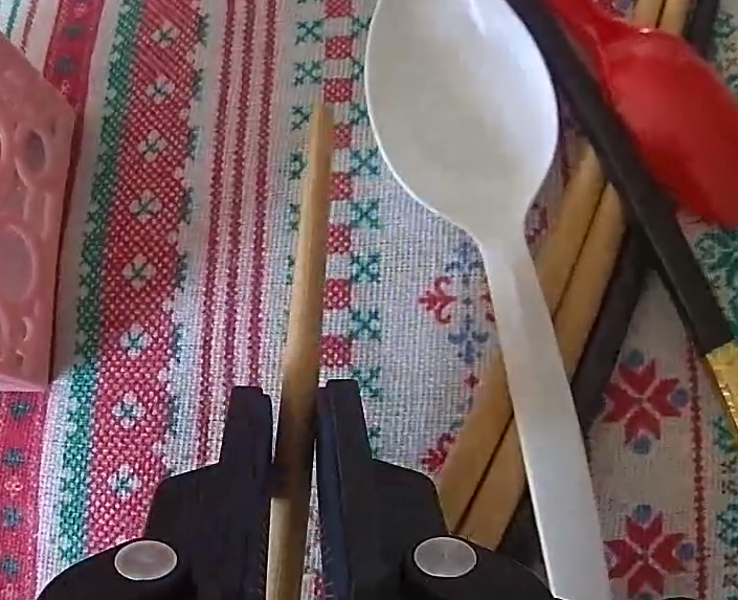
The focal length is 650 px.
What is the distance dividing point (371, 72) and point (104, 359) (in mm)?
82

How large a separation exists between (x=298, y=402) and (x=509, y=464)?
41mm

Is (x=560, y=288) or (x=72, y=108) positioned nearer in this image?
(x=560, y=288)

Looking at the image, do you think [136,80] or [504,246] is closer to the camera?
[504,246]

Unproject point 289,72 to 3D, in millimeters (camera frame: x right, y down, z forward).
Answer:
(-18, -51, 170)

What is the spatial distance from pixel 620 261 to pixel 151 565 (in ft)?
0.343

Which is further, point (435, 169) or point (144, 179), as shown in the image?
point (144, 179)

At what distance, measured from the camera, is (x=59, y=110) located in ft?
0.561

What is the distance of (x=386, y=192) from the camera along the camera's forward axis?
0.160m

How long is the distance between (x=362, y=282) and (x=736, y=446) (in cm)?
8.2

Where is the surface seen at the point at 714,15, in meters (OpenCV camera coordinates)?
(0.081, -0.062, 0.157)

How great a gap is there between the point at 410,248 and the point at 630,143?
0.049 metres

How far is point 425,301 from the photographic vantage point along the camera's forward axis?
15.3cm

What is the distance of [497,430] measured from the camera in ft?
0.454

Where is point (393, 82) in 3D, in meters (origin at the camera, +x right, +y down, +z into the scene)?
(0.005, -0.042, 0.146)

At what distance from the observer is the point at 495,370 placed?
0.142 metres

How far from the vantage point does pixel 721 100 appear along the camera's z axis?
5.66 inches

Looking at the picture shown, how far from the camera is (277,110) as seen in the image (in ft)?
0.550

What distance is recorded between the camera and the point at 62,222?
0.170 meters

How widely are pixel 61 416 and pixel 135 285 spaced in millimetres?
33

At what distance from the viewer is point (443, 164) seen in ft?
0.465
